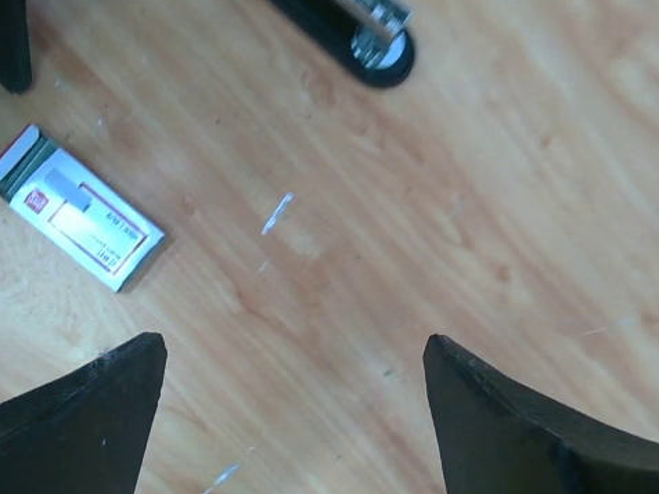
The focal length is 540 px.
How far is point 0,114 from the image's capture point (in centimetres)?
27.6

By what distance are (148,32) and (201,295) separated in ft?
0.473

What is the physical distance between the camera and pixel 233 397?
284 mm

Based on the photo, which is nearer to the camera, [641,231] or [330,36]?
[330,36]

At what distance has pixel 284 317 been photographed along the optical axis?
0.959ft

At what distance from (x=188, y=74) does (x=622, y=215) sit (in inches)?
10.50

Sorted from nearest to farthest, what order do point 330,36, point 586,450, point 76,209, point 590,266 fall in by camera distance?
1. point 586,450
2. point 76,209
3. point 330,36
4. point 590,266

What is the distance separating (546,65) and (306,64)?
0.473 ft

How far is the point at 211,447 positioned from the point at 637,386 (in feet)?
0.835

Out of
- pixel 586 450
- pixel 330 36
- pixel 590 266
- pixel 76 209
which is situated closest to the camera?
pixel 586 450

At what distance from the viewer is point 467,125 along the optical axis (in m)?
0.318

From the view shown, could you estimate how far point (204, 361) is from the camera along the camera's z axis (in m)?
0.283

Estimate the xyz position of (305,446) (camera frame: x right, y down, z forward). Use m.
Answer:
(-0.013, 0.109, 0.289)

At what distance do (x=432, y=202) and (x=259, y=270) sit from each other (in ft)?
0.347

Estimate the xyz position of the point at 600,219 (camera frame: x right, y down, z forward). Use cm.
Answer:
(16.3, -1.6, 32.8)

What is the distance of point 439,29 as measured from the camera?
32.0 cm

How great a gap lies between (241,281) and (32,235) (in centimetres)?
11.0

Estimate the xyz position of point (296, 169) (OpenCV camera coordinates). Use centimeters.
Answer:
(-1.8, -4.2, 30.0)

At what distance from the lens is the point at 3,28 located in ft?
0.808

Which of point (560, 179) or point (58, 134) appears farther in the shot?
point (560, 179)

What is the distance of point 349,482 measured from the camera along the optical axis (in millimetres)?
291

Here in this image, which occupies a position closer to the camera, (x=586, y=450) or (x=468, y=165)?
(x=586, y=450)

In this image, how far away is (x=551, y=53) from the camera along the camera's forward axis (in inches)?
13.01
